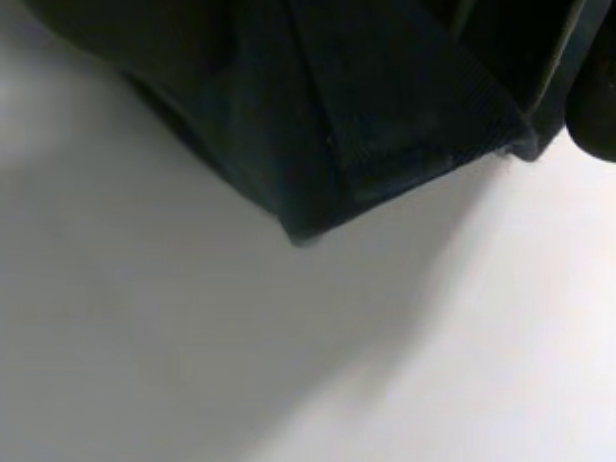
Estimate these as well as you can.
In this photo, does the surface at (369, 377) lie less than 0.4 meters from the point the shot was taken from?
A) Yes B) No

A

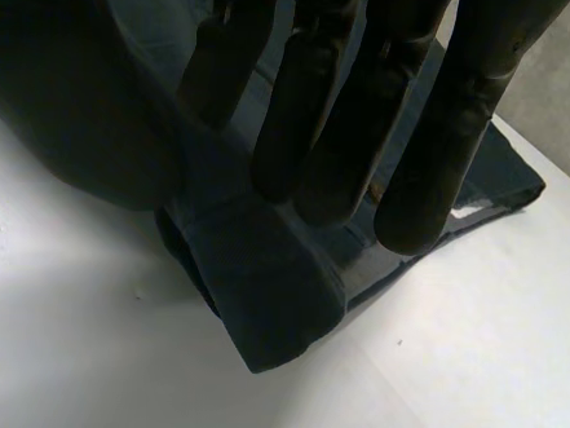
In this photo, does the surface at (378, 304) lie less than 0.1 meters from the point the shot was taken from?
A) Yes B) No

B

